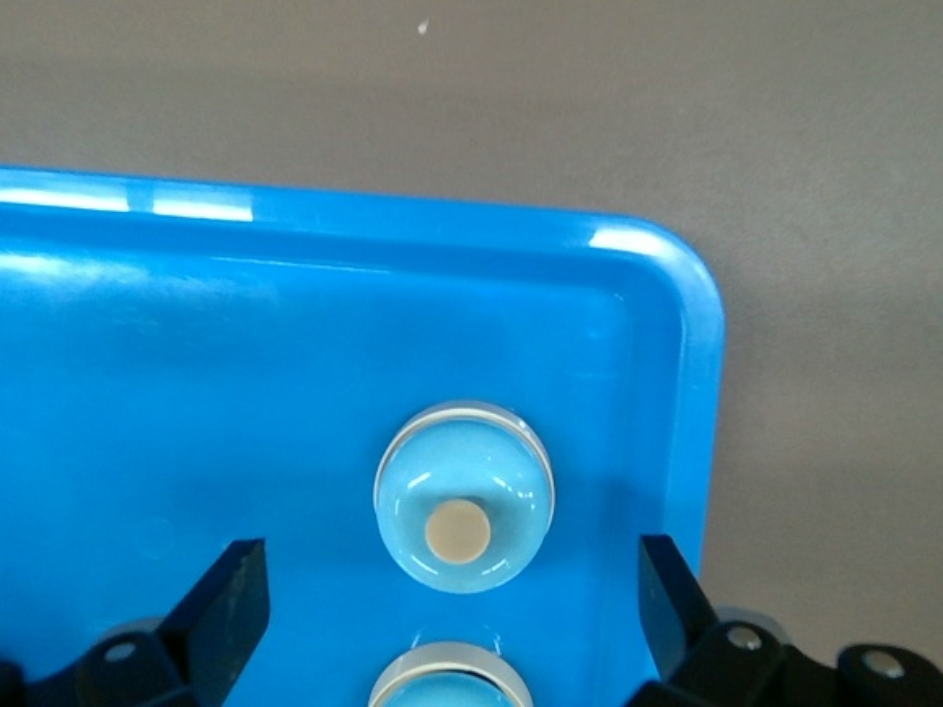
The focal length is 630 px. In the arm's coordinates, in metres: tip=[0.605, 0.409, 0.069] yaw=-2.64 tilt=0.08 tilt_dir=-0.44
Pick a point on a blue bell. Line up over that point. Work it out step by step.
Blue bell: at (464, 520)
Spot straight below the gripper: (462, 508)
Gap right in the image ≈ 0.000 m
Gap up in the image ≈ -0.004 m
Image right, in the arm's axes = (cos(yaw), sin(yaw)) = (cos(-2.64), sin(-2.64)) = (-0.877, -0.481)
Image up, in the arm's axes = (-sin(yaw), cos(yaw)) = (0.481, -0.877)
Move = gap right × image right + gap up × image up = 0.000 × (-0.877, -0.481) + (-0.004) × (0.481, -0.877) = (-0.002, 0.004) m
New position = tip + move = (0.605, 0.409) + (-0.002, 0.004) = (0.603, 0.413) m
Distance to move = √((-0.002)² + 0.004²) = 0.004 m
Lined up to begin with (within 0.02 m)? 0.004 < 0.02, so yes
